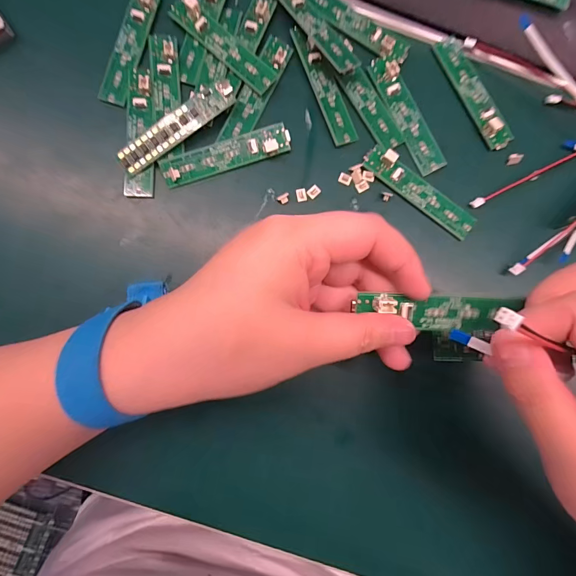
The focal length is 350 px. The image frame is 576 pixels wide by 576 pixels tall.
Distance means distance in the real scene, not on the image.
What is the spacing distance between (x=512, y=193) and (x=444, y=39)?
115mm

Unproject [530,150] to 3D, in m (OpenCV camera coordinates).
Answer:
(0.166, -0.094, 0.241)

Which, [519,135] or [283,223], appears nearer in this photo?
[283,223]

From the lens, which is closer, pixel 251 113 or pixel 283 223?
pixel 283 223

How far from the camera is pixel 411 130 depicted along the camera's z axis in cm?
23.5

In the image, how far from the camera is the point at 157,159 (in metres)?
0.22

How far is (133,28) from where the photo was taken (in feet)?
0.75

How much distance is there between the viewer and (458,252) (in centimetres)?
23.2

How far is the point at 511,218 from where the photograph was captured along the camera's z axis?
235 mm

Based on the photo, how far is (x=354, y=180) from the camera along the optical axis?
233 millimetres

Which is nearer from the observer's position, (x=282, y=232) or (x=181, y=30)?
(x=282, y=232)

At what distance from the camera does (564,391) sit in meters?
0.13

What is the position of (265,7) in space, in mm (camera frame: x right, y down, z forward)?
(-15, -183, 228)

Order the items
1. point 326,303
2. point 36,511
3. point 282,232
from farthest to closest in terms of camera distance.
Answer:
point 36,511, point 326,303, point 282,232

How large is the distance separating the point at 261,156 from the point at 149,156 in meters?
0.07

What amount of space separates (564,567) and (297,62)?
1.175ft

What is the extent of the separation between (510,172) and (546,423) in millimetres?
180

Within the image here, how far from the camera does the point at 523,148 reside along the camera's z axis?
24.1cm

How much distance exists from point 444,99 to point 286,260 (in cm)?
19.3

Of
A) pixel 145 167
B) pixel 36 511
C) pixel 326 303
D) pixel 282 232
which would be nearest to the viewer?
pixel 282 232

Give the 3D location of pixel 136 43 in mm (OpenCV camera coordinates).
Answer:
(-98, -160, 229)

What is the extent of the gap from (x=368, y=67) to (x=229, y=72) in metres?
0.09

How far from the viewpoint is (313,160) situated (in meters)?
0.23
